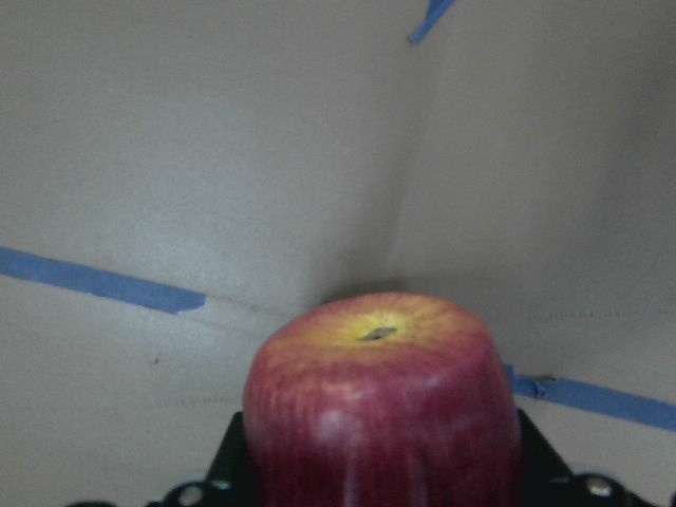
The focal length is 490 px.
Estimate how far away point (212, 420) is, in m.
0.182
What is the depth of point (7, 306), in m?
0.178
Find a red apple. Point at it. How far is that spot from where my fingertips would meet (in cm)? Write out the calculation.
Where the fingertips would meet: pixel (376, 431), depth: about 16.0 cm
Red apple: pixel (378, 401), depth: about 12.1 cm
Ahead = object depth - fingertip depth = 12.1 - 16.0 = -3.9 cm
Right of the fingertips: about -0.3 cm
Down from the fingertips: about -2.2 cm
Straight-line distance = sqrt(ahead^2 + right^2 + down^2) = sqrt((-3.9)^2 + (-0.3)^2 + (-2.2)^2) = 4.5 cm
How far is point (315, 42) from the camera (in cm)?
15.1
